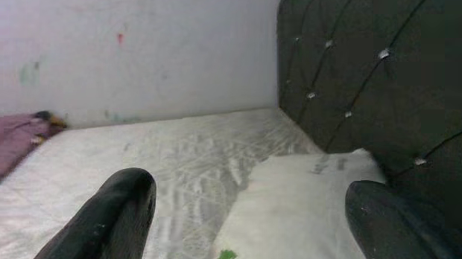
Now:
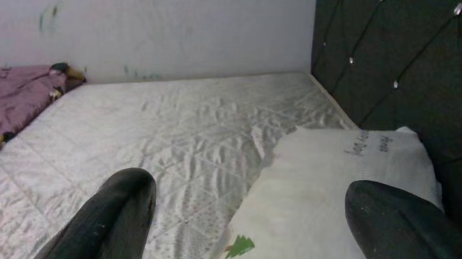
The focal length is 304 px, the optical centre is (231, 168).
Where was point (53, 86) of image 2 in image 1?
[34, 133]
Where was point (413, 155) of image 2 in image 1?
[366, 172]
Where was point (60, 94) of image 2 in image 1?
[41, 140]
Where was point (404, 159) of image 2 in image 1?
[358, 175]
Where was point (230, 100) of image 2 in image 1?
[207, 136]
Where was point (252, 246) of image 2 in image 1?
[235, 256]
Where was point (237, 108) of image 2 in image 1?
[214, 143]
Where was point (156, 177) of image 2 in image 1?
hidden
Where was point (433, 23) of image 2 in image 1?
[368, 64]
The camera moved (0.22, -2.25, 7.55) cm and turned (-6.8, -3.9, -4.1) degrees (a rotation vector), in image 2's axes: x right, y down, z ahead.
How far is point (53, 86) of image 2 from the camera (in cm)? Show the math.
Same point in image 1: (34, 133)
Lens distortion: small
Corrected for the turn = (34, 133) rotated by (6.8, 3.9, 4.1) degrees = (62, 85)
Disparity in x = 62 - 53 = 9 px, too small to triangulate
Depth by eye ≈ 128.6 cm
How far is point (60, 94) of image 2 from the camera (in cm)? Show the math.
Same point in image 1: (41, 140)
Lens distortion: small
Corrected for the turn = (41, 140) rotated by (6.8, 3.9, 4.1) degrees = (69, 92)
Disparity in x = 69 - 60 = 9 px, too small to triangulate
Depth by eye ≈ 129.3 cm
